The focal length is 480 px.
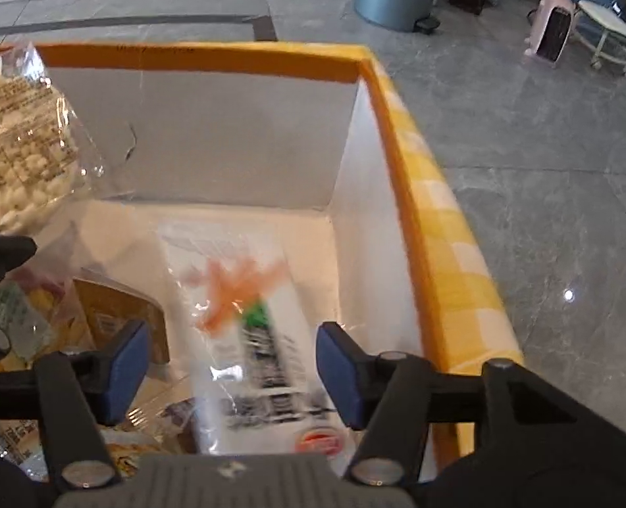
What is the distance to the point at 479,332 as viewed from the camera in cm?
27.8

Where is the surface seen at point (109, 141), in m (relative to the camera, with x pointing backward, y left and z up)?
(-0.255, 0.113, 0.062)

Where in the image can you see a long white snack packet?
[256,337]

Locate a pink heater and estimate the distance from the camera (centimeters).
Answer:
[552,25], 129.8 centimeters

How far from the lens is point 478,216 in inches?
36.73

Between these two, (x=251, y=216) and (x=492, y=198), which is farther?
(x=492, y=198)

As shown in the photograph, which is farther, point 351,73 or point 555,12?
point 555,12

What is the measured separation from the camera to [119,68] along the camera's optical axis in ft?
0.713

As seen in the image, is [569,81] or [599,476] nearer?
[599,476]

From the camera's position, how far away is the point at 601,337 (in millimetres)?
799

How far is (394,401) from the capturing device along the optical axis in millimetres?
82

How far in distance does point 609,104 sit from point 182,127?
1569 mm

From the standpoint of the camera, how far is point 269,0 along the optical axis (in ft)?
4.487

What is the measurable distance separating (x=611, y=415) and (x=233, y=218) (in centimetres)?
76.6

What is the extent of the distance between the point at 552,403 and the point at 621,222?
45.55 inches

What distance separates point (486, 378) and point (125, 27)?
1.372 meters

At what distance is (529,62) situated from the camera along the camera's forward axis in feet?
4.573

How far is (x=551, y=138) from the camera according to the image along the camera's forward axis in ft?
3.777

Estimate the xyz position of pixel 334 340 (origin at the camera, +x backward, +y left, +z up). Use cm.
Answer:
(-11.9, -0.6, -2.1)
